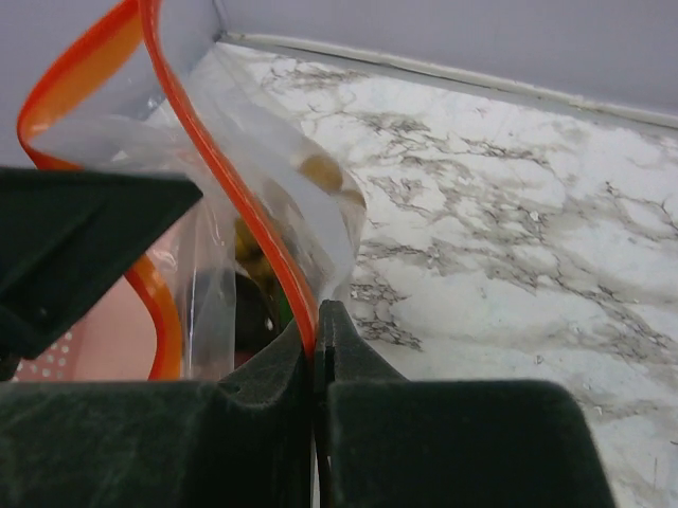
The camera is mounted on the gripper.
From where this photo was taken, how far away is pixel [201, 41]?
Pixel [201, 41] sits about 28.6 in away.

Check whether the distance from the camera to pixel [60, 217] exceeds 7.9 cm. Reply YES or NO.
YES

